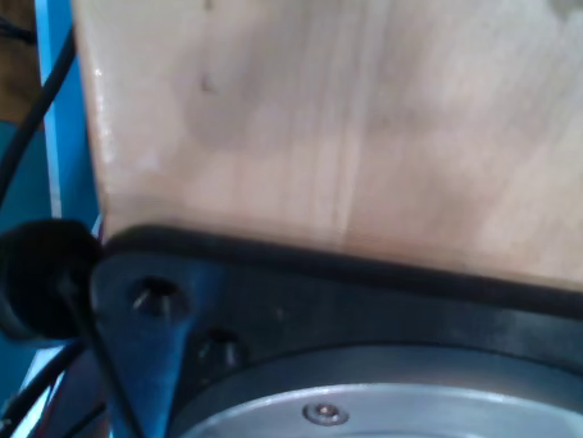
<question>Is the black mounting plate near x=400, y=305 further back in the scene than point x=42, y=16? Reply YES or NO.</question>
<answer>NO</answer>
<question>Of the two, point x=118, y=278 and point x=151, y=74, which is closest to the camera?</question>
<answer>point x=151, y=74</answer>
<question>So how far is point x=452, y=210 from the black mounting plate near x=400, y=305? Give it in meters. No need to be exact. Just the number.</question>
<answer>0.02</answer>
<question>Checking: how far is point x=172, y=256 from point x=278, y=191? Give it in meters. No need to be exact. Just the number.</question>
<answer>0.02</answer>
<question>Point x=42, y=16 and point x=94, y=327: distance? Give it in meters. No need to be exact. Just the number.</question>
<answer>0.77</answer>
